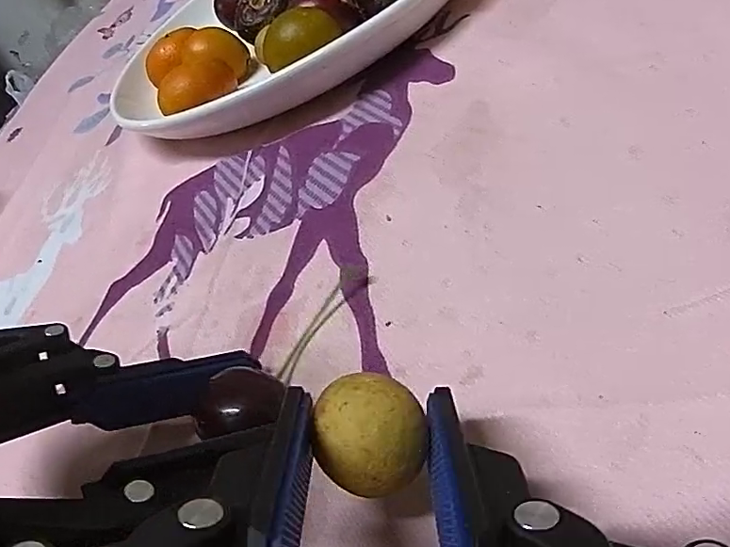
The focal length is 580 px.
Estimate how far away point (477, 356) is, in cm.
14.9
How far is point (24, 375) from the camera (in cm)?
14.7
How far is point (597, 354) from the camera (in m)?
0.132
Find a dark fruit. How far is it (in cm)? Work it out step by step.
Location: (243, 397)
Edges: (195, 409), (286, 386)
Span in pixels = sqrt((286 - 195)^2 + (409 - 386)^2) = 94 px
True span: about 2.6 cm
Distance = focal length * true span / span in pixels = 580 * 2.6 / 94 = 16.0 cm
